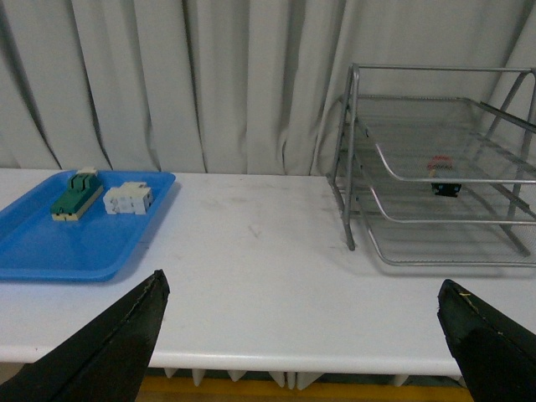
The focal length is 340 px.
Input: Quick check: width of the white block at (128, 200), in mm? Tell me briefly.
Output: Measured across, the white block at (128, 200) comes to 83 millimeters.
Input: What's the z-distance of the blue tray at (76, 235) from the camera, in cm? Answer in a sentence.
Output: The camera sees the blue tray at (76, 235) at a depth of 55.5 centimeters.
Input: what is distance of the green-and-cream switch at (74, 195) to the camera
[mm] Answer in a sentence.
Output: Looking through the camera, the green-and-cream switch at (74, 195) is about 608 millimeters away.
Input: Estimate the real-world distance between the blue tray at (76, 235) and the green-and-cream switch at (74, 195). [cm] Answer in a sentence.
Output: The green-and-cream switch at (74, 195) lies at a distance from the blue tray at (76, 235) of about 9.3 centimeters.
